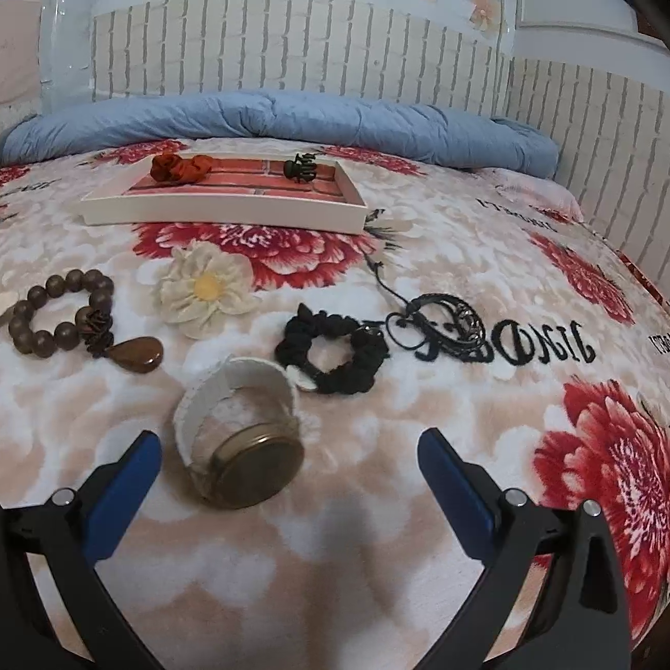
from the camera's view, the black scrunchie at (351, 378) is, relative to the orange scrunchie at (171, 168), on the right.
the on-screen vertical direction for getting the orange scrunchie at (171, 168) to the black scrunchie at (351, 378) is down
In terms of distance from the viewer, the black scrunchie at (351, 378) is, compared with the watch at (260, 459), farther.
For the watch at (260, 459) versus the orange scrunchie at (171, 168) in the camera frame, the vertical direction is down.
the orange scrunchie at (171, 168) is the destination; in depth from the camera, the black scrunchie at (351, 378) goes farther
